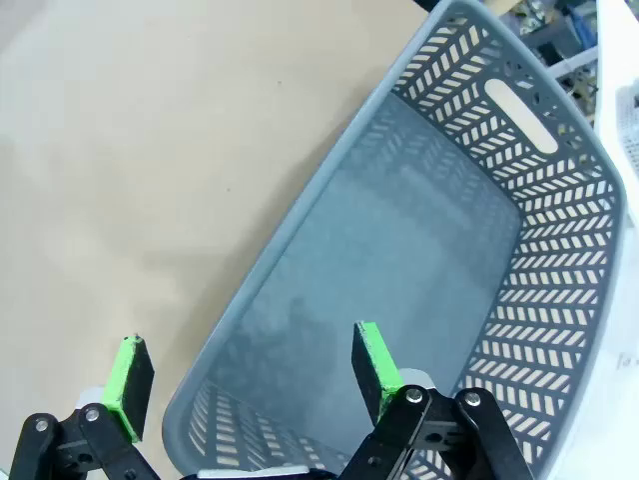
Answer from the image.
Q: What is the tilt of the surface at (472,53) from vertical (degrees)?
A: 3 deg
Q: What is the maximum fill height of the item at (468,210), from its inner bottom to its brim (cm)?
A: 11.8 cm
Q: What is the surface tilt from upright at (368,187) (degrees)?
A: 90 deg
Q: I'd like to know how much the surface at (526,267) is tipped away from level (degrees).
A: 89 deg
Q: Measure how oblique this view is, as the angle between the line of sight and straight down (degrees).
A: 20 deg
